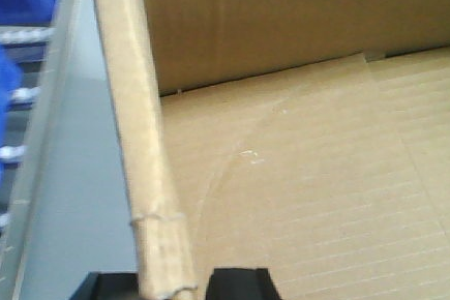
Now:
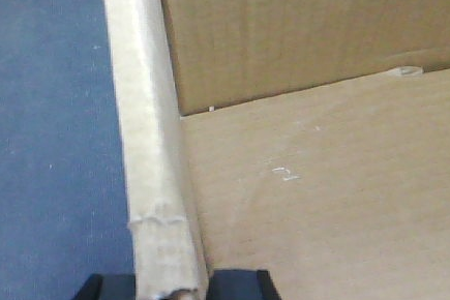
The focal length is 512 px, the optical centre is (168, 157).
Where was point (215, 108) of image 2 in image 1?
[183, 90]
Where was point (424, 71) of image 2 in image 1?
[386, 56]
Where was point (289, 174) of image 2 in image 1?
[256, 157]
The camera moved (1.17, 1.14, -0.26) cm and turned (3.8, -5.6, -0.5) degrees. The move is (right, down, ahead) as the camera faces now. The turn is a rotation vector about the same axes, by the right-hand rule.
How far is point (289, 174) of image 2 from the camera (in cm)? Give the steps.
Match in image 1: (256, 157)
Lens distortion: small
Without the rotation = (256, 157) rotated by (-3.8, 5.6, 0.5) degrees = (309, 192)
Parallax in x = 309 − 289 = 20 px
Pixels from centre = 309 − 168 = 141 px
Depth = (focal length × move right − pixels from centre × move ahead) / parallax = (512 × 1.17 − 141 × (-0.26)) / 20 = (599.04 − (-36.66)) / 20 = 635.7 / 20 = 31.8 cm
